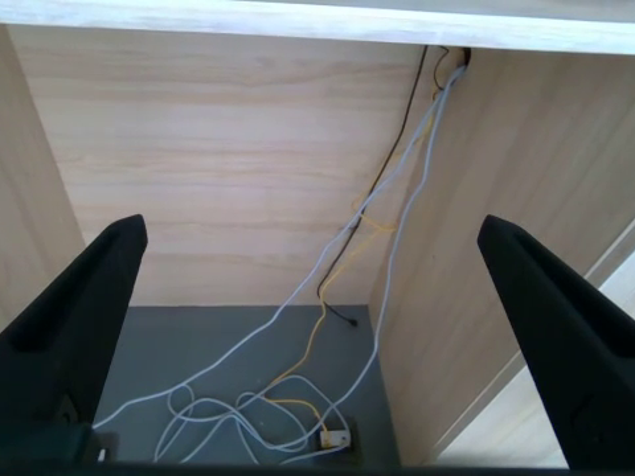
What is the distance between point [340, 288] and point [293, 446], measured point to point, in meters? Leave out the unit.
0.448
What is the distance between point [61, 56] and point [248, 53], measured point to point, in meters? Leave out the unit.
0.335
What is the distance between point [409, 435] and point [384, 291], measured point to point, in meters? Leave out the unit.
0.364
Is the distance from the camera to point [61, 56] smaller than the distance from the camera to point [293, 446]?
Yes.
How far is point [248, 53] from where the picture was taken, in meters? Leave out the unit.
0.823
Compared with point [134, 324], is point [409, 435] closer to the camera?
Yes.
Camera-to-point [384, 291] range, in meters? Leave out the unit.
1.233
